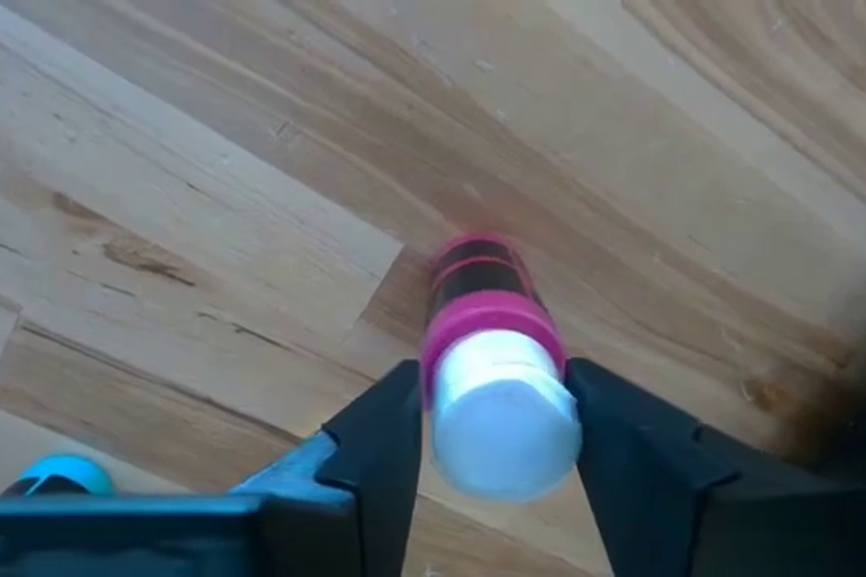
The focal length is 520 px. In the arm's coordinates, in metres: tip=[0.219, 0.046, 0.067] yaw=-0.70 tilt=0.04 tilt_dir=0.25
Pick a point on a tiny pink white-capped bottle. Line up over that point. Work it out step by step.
Tiny pink white-capped bottle: at (481, 347)
Spot straight below the gripper: (503, 376)
Offset right in the picture ≈ -0.006 m
Offset up in the picture ≈ 0.010 m
Picture right, in the arm's axes = (cos(yaw), sin(yaw)) = (cos(-0.70), sin(-0.70)) = (0.765, -0.644)
Picture up, in the arm's axes = (-sin(yaw), cos(yaw)) = (0.644, 0.765)
Move = offset right · picture right + offset up · picture up = -0.006 · (0.765, -0.644) + 0.010 · (0.644, 0.765) = (0.002, 0.012) m
Target = tip + move = (0.219, 0.046) + (0.002, 0.012) = (0.221, 0.058) m
Length of the move = √(0.002² + 0.012²) = 0.012 m
Lined up before the move (within 0.02 m)? 0.012 < 0.02, so yes
